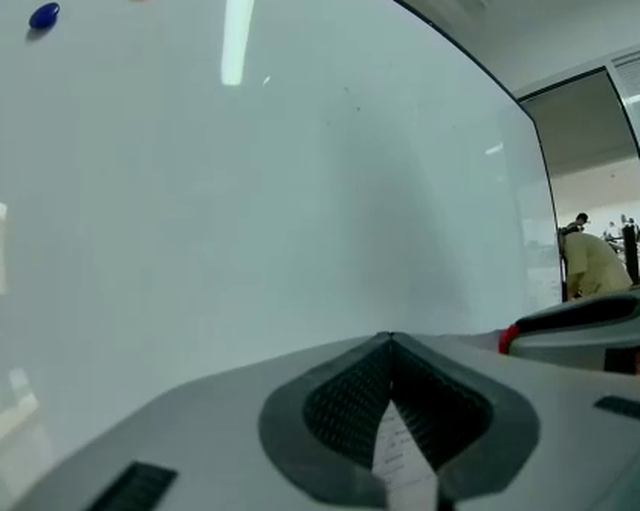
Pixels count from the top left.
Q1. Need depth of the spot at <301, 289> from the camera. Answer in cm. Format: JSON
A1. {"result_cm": 16.5}

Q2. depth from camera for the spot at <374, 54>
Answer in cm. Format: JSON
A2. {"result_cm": 19.7}

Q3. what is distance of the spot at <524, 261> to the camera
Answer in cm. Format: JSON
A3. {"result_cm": 32.6}

